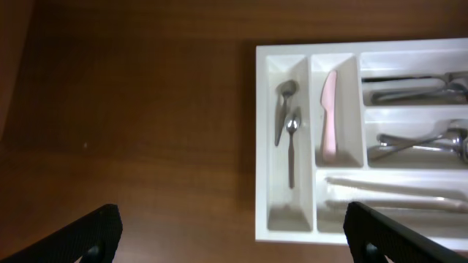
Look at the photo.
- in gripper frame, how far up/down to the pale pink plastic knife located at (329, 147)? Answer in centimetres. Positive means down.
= 14.1
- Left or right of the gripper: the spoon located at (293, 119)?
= right
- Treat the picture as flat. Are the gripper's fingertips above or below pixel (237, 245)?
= above
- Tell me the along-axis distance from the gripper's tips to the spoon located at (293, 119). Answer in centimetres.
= 32.3
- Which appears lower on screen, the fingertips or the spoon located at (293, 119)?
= the fingertips
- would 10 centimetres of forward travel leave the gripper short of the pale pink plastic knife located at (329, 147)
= yes
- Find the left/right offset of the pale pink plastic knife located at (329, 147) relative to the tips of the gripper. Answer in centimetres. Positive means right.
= 17.1
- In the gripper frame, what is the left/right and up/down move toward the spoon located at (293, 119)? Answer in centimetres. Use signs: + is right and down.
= [10.6, 9.5]
